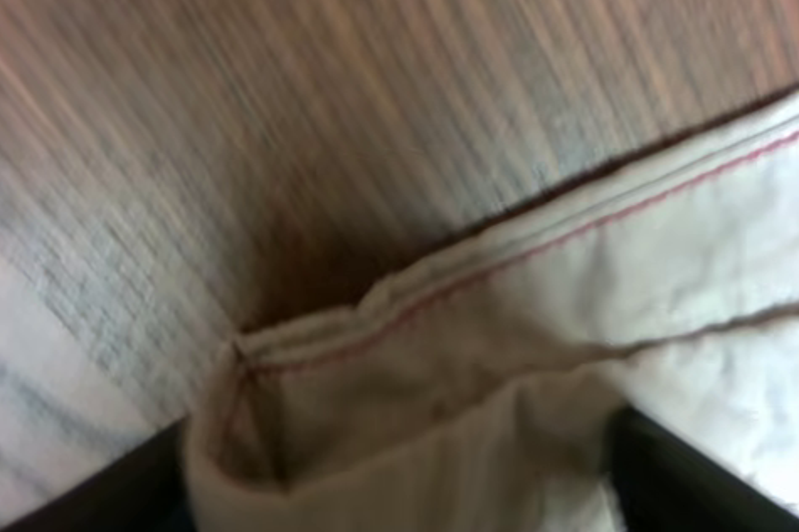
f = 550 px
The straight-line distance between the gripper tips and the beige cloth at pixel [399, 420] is 0.2 inches.
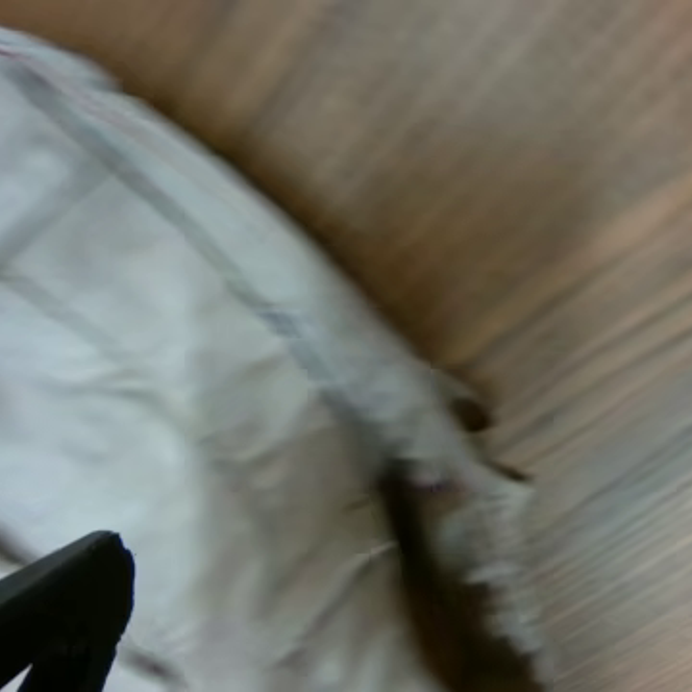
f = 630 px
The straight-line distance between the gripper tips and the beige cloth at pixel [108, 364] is 6.0 inches.
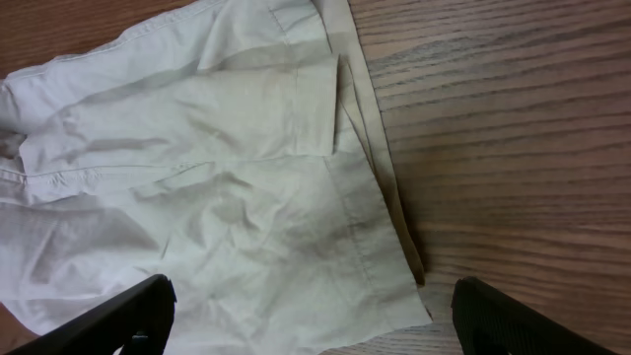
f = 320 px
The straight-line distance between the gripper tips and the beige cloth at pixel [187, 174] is 8.2 inches.
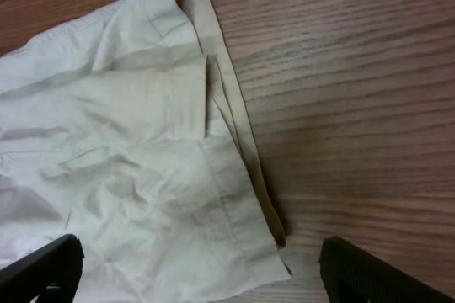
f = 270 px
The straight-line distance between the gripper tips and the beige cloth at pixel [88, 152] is 8.6 inches.
